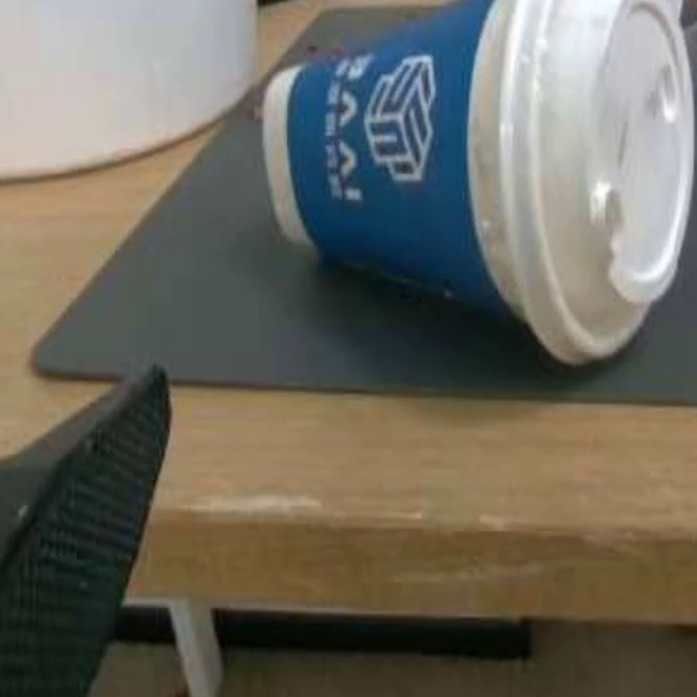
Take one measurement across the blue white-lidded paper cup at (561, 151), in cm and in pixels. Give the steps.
True span ~ 11.2 cm
Opposite edges: (351, 264), (690, 82)
Span in the image = sqrt((690 - 351)**2 + (264 - 82)**2) = 385 px
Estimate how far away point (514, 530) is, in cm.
18.5
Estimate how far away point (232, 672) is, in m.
1.143
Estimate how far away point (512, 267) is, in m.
0.192
